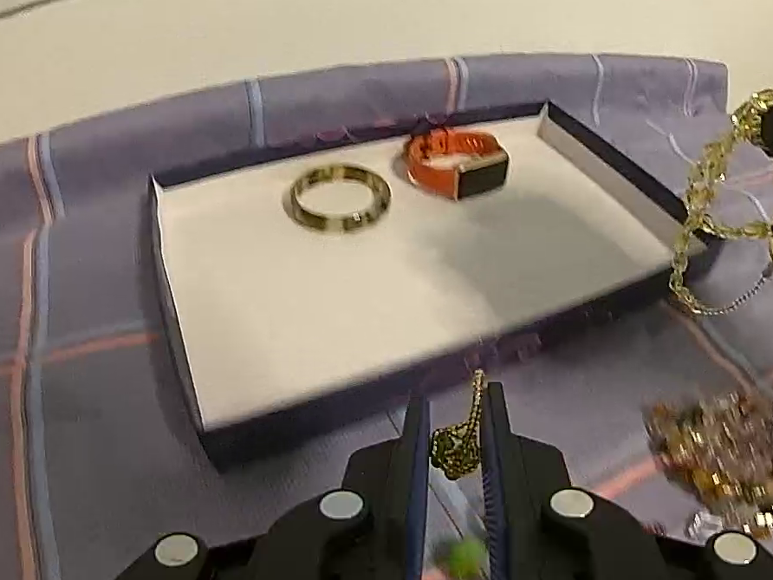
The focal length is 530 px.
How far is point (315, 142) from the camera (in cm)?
32.7
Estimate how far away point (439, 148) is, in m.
0.371
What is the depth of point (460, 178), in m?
0.324
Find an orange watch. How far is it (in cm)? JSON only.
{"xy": [483, 164], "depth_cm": 32.9}
